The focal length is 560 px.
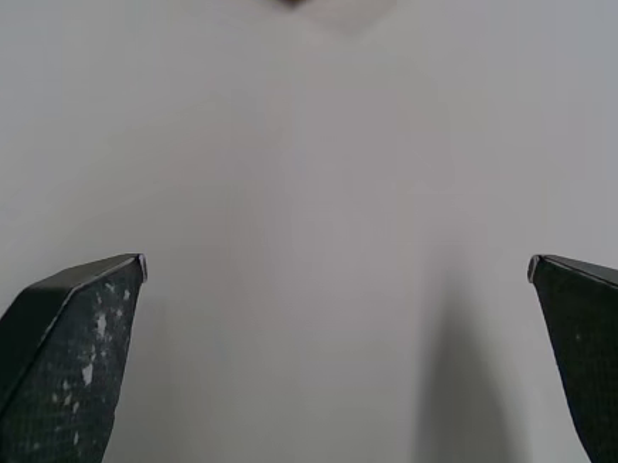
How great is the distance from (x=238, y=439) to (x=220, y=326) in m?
0.022

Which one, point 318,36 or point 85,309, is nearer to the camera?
point 85,309

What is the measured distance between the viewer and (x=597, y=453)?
0.078m

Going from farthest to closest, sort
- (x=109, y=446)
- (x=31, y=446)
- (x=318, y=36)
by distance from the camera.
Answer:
(x=318, y=36), (x=109, y=446), (x=31, y=446)

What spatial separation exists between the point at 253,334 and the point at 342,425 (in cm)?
2.4

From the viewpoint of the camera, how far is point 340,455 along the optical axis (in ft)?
0.326

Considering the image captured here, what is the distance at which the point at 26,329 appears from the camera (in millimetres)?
64

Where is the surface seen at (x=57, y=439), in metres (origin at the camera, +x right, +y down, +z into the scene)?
(-0.029, 0.024, 0.064)

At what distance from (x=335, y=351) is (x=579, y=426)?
0.045 m

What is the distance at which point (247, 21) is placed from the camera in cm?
16.1

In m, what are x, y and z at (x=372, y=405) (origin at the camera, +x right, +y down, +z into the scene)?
(0.012, 0.033, 0.106)

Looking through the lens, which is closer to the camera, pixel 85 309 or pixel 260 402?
pixel 85 309

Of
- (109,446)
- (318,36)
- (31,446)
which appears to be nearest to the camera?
(31,446)

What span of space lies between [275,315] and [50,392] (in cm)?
5.5

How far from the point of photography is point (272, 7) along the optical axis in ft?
0.552

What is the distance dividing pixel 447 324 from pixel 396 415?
0.023m

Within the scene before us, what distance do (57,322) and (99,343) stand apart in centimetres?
1.3

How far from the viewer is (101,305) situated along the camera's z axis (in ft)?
0.257

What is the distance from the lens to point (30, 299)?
0.226ft

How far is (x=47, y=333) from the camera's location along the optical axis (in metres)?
0.064

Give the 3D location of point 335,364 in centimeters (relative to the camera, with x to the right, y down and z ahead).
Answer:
(0.5, 2.6, 11.0)

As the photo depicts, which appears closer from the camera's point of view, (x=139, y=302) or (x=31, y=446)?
(x=31, y=446)

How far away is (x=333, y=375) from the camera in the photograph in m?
0.108
